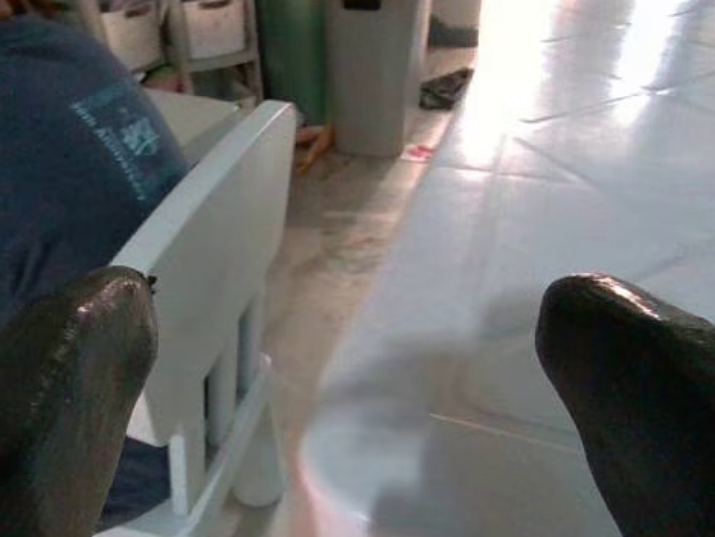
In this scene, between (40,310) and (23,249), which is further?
(23,249)

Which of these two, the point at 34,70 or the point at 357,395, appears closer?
the point at 357,395

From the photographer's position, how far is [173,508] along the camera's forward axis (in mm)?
621

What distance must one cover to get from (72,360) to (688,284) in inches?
8.32

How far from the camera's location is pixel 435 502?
5.73 inches

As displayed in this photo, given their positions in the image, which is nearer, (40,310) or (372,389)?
(40,310)

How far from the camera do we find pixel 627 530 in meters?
0.084

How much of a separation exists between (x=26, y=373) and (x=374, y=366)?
13.1 centimetres

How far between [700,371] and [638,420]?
1.0cm

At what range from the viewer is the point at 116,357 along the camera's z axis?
8.2 centimetres

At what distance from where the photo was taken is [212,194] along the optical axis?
508 millimetres

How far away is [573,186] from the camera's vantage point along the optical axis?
286 millimetres

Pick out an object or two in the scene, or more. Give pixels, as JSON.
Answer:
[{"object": "bin", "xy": [372, 46]}]

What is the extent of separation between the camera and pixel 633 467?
80mm

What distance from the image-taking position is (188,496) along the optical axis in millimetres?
602

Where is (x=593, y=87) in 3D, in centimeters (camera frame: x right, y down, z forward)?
(15.3, -11.8, 41.3)

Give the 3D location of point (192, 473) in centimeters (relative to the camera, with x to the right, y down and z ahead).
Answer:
(-16.1, 20.1, 59.5)

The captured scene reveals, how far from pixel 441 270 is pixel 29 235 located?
0.354 m
